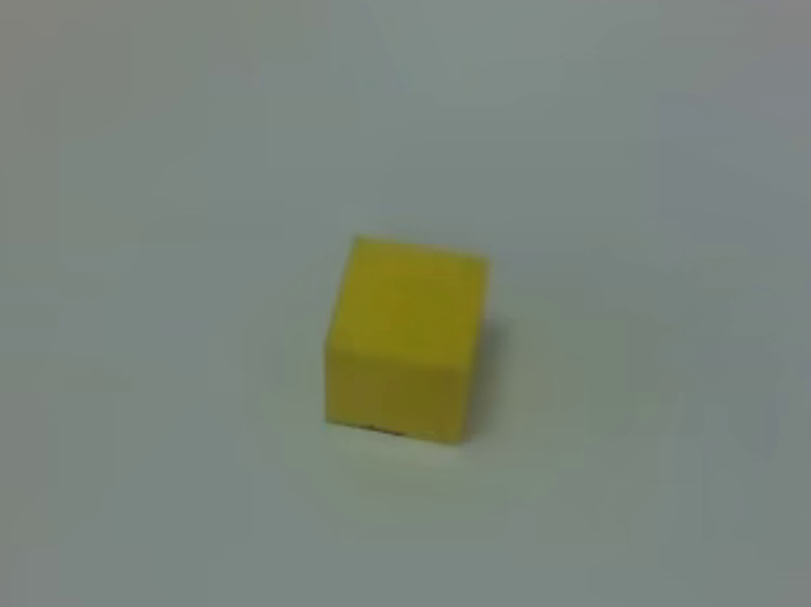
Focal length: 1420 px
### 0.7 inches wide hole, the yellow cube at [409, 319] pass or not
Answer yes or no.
No.

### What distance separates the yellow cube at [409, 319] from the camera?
15.5 inches.

